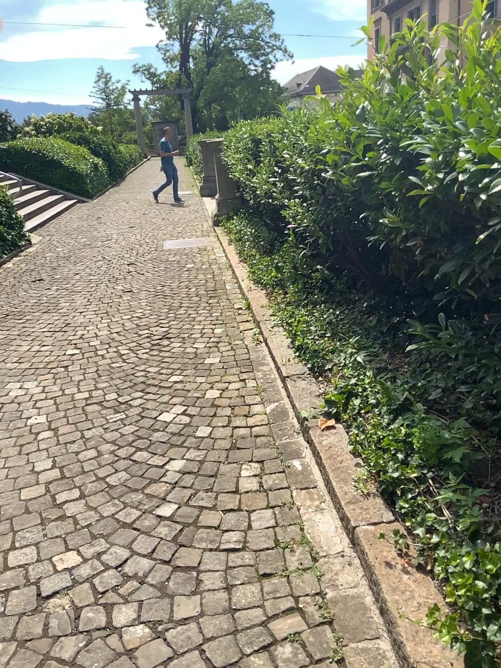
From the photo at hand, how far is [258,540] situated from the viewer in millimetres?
2016

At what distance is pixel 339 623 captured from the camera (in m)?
1.63

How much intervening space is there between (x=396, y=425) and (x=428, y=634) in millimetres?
877

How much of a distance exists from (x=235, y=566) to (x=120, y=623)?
0.41 m

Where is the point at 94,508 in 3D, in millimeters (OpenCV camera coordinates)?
(-631, 739, 2252)

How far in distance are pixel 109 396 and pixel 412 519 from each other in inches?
76.9

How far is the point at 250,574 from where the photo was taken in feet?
6.10

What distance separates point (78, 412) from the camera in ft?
10.0

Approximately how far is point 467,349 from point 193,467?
1273 mm

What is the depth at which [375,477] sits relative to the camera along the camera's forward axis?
2.13 m

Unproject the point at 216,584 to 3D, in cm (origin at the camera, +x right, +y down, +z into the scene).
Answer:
(-11, 85, 183)

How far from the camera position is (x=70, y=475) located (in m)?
2.49

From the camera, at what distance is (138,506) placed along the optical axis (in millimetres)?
2250

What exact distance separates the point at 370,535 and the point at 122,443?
1.35 meters

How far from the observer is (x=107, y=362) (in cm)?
372

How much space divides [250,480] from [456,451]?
85 cm

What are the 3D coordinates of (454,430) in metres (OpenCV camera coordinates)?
(0.77, 0.39, 2.08)

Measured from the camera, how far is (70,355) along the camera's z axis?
12.8 feet
